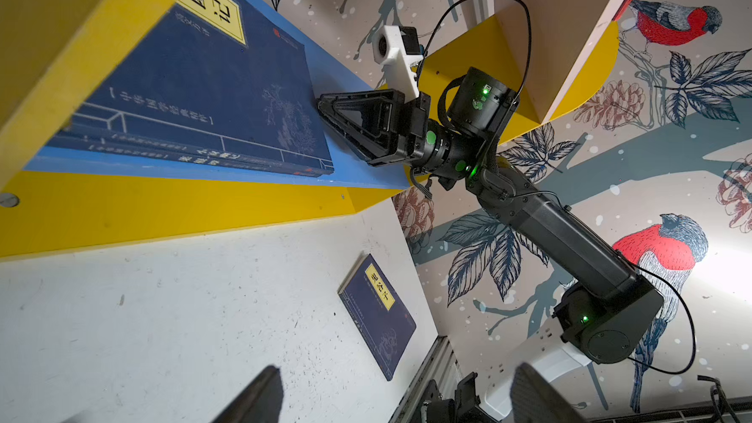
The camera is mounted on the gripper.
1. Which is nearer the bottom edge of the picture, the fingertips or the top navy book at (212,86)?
The fingertips are nearer the bottom of the picture than the top navy book at (212,86).
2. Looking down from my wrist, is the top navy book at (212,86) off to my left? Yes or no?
yes
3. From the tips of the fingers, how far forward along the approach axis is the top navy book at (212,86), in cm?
Estimated 13.3 cm.
